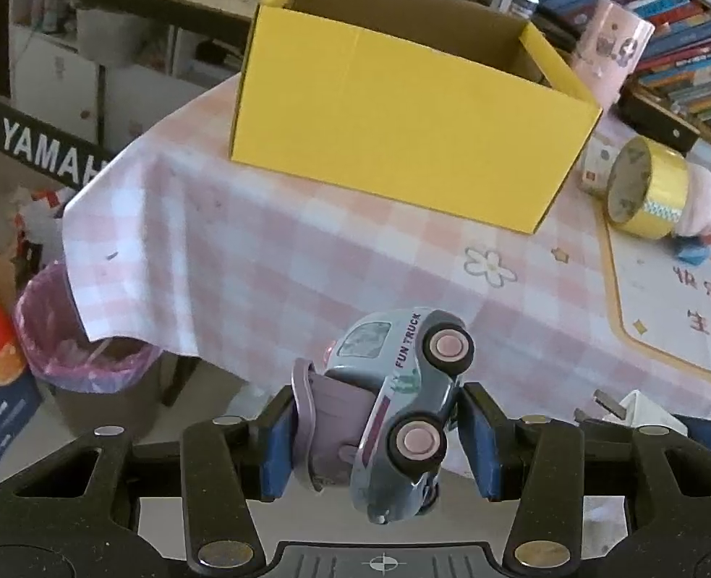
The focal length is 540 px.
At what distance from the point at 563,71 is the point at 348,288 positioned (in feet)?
0.793

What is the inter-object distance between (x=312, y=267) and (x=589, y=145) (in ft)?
1.349

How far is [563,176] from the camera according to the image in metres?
0.363

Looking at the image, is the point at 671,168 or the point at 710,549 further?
the point at 671,168

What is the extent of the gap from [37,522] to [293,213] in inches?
11.71

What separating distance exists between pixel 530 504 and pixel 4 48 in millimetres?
1955

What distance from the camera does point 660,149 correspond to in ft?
1.352

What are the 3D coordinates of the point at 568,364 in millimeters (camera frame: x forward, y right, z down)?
(345, 144, 53)

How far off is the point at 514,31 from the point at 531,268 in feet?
0.863

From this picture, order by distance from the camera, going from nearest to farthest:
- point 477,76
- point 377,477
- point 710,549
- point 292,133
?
1. point 710,549
2. point 377,477
3. point 477,76
4. point 292,133

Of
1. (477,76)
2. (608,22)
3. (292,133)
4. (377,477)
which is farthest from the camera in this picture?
(608,22)

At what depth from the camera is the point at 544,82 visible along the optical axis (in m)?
0.411

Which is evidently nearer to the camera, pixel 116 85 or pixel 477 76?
pixel 477 76

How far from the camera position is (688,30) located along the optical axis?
2.305 ft

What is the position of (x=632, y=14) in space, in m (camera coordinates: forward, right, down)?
(0.570, 0.358, -0.357)

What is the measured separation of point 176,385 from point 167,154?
28.47 inches

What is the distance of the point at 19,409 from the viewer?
33.37 inches

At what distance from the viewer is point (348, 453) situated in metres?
0.124

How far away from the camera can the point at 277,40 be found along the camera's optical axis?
301 millimetres

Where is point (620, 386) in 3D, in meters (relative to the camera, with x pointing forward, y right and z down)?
(0.340, 0.183, 0.070)

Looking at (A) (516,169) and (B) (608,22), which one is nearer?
(A) (516,169)

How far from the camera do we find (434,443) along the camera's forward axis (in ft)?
0.380

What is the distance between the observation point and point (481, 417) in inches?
4.49
